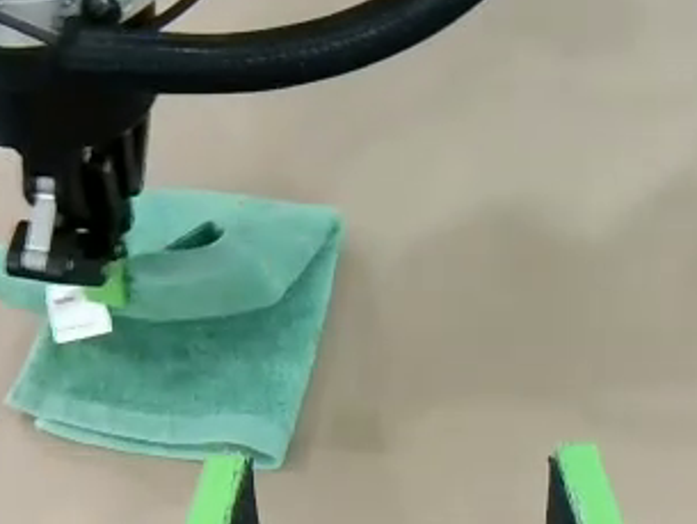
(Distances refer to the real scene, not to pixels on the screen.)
**Question:** How far is the spot at (x=647, y=241) to the spot at (x=37, y=188)? Tell me briefly.
**Answer:** Estimated: 0.392 m.

**Question:** For this image, determine the depth of the spot at (x=460, y=520). Tell me briefly.
**Answer:** 0.421 m from the camera.

**Question:** Would you say the spot at (x=647, y=241) is behind the spot at (x=7, y=472), depth-wise, from the camera's view? (yes/no)
**Answer:** yes

